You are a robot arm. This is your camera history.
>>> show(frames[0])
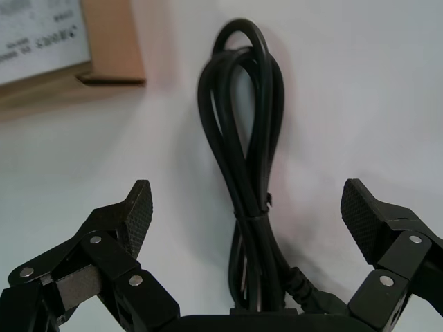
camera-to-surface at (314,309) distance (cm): 16
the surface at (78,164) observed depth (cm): 22
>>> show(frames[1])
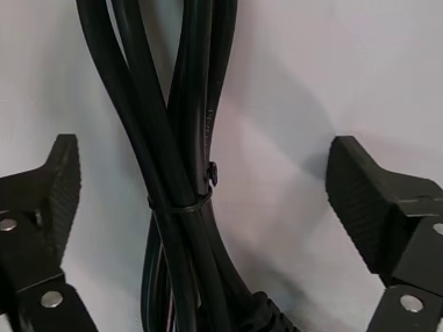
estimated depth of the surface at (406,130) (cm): 15
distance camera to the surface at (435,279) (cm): 10
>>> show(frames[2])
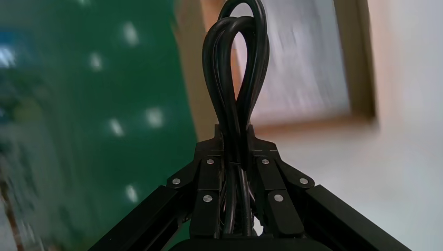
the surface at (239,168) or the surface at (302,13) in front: surface at (239,168)
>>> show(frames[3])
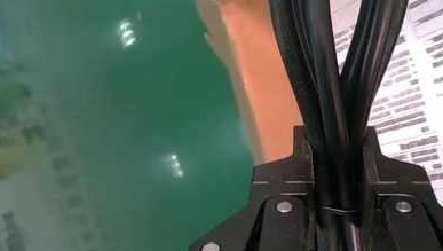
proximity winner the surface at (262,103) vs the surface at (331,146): surface at (331,146)
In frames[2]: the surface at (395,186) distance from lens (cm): 26
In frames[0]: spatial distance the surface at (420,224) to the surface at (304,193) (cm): 7
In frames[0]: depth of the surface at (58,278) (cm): 9
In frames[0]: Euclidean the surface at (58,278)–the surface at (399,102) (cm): 16
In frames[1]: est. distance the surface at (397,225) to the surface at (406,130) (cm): 4
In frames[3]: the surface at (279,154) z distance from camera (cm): 27
